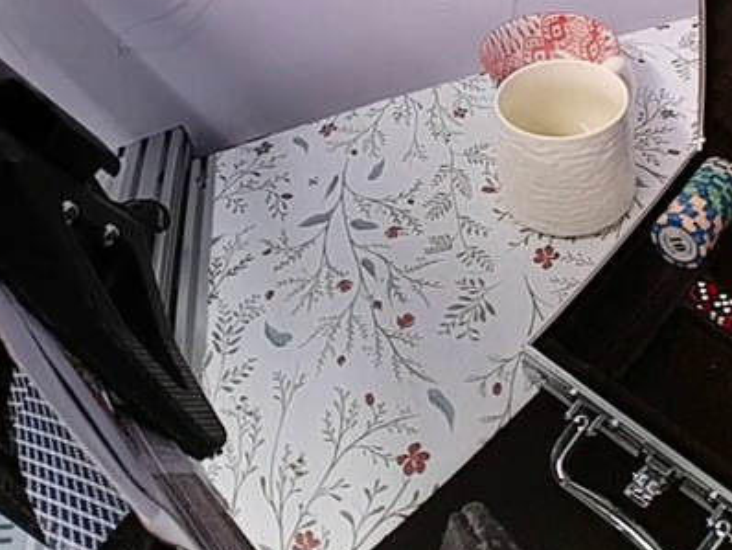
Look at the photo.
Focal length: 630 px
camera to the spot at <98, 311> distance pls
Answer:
The distance from the camera to the spot at <98, 311> is 4.8 inches.
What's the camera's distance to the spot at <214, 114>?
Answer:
The range from the camera to the spot at <214, 114> is 25.3 inches.
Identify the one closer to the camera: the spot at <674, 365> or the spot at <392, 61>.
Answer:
Depth-wise, of the spot at <674, 365> and the spot at <392, 61>, the nearer is the spot at <674, 365>.
